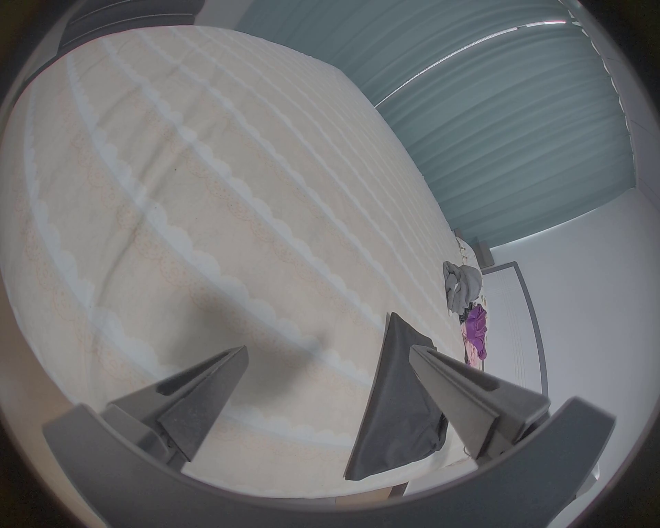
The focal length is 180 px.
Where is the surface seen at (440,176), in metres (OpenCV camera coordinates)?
(0.922, -0.732, 1.237)

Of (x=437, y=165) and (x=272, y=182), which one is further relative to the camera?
(x=437, y=165)

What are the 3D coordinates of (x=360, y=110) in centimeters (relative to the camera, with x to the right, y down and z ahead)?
(12.3, -61.8, 56.8)

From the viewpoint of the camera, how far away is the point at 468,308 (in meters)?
0.632

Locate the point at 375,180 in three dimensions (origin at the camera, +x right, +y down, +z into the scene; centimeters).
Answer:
(10.6, -19.3, 37.9)

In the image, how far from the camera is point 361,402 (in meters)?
0.176

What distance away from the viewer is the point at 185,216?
0.371 feet

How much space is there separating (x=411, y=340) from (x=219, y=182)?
330 millimetres

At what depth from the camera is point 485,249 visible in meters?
1.403

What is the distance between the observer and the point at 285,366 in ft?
0.444

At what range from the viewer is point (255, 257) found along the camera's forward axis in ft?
0.482

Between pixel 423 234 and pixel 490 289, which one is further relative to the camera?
pixel 490 289

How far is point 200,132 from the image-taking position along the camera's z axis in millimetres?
131

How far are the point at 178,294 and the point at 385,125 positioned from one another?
1.129m

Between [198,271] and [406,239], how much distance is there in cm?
40.1

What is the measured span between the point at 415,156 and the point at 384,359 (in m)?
1.543

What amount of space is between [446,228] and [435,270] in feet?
2.203

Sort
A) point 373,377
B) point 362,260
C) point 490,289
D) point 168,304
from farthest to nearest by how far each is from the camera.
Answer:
1. point 490,289
2. point 362,260
3. point 373,377
4. point 168,304

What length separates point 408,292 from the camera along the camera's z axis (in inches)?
12.85

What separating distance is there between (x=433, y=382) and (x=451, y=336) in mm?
577

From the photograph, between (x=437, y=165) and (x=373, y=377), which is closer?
(x=373, y=377)

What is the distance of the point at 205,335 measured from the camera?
103 mm

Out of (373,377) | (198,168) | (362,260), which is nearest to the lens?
(198,168)
